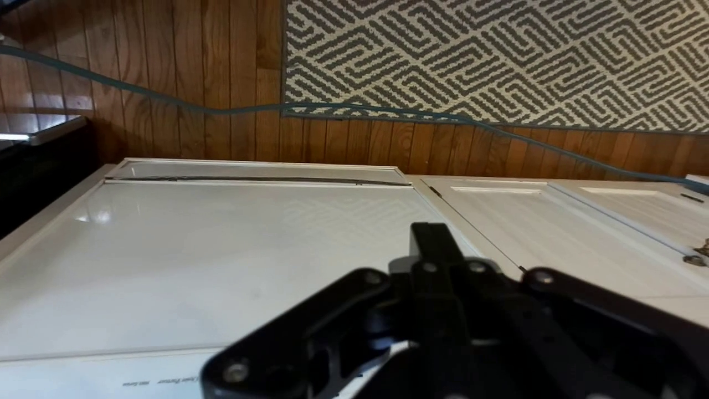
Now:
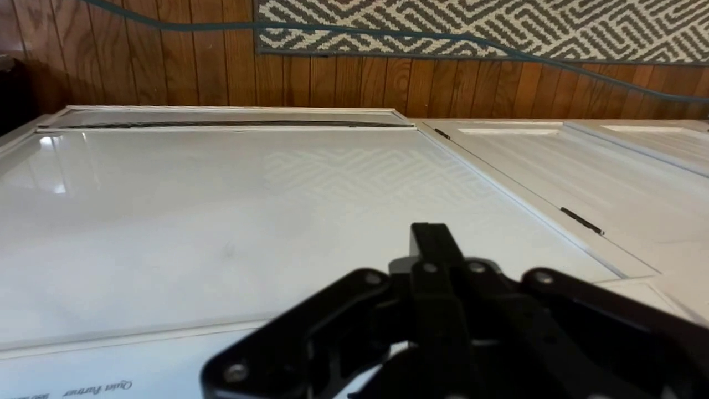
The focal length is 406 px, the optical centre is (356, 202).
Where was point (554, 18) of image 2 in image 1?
[540, 91]
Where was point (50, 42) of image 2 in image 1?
[115, 104]
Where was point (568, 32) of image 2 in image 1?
[554, 103]
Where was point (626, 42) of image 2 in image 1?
[607, 112]
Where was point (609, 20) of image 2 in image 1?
[591, 93]
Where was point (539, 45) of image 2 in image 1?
[528, 114]
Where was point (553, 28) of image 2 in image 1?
[540, 100]
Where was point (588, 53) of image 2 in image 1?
[572, 121]
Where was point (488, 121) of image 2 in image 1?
[480, 179]
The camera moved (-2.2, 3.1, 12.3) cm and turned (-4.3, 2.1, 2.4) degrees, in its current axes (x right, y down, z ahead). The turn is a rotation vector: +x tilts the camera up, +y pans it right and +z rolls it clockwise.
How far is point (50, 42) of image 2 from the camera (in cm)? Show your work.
In image 1: (115, 104)
Lens distortion: small
With the camera's turn undone = (115, 104) rotated by (4.3, -2.1, -2.4) degrees = (84, 79)
Disparity in y = 79 - 42 = 37 px
Pixels from centre = 79 - 202 = -123 px
Depth = (focal length * move down - pixels from centre * move ahead) / disparity = (406 * 3.1 - (-123) * 12.3) / 37 = (1258.6 - (-1512.9)) / 37 = 2771.5 / 37 = 74.9 cm
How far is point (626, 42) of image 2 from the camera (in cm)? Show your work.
In image 1: (607, 112)
Lens distortion: small
With the camera's turn undone = (607, 112) rotated by (4.3, -2.1, -2.4) degrees = (587, 72)
Disparity in x = 587 - 626 = -39 px
Pixels from centre = 587 - 356 = 231 px
Depth = (focal length * move right - pixels from centre * move ahead) / disparity = (406 * (-2.2) - 231 * 12.3) / (-39) = (-893.2 - 2841.3) / (-39) = -3734.5 / (-39) = 95.8 cm
